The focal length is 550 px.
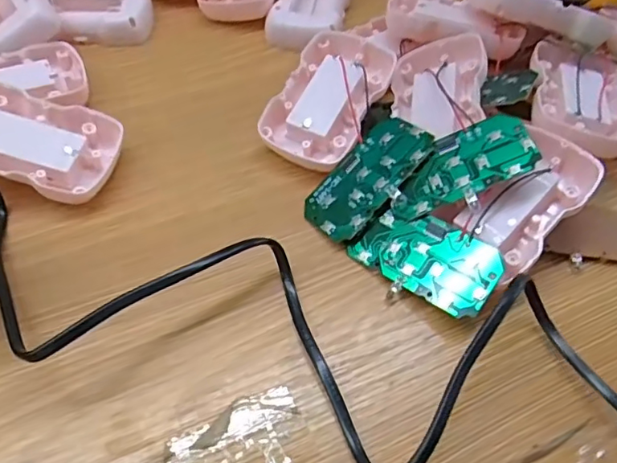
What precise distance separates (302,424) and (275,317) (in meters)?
0.051

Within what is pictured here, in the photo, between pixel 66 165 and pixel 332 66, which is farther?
pixel 332 66

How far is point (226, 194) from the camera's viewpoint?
30.2 cm

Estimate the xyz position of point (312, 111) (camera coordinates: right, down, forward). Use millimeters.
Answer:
(2, -68, 310)

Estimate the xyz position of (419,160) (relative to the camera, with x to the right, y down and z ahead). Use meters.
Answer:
(0.057, -0.036, 0.280)

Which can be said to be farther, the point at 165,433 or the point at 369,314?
the point at 369,314

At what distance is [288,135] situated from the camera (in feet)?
1.058

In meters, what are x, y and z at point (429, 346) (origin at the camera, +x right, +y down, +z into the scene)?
(0.054, 0.052, 0.248)

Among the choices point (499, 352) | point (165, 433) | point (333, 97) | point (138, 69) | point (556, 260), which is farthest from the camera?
point (138, 69)

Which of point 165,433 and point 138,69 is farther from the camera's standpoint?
point 138,69

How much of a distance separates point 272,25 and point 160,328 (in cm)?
23.2

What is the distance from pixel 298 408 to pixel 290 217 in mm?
102

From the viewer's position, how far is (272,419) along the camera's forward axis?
0.224 m

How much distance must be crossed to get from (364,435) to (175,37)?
30.0 centimetres

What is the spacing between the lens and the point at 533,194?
27.5cm

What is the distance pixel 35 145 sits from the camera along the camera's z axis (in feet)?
0.932

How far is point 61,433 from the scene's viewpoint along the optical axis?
0.715 feet

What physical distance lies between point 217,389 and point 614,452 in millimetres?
165

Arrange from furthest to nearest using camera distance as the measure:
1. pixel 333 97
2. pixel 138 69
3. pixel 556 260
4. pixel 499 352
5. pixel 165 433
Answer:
pixel 138 69 → pixel 333 97 → pixel 556 260 → pixel 499 352 → pixel 165 433

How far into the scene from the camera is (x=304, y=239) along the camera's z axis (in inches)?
11.11

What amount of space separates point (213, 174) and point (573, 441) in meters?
0.219

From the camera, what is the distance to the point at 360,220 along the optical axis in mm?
276

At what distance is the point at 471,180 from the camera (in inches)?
10.55
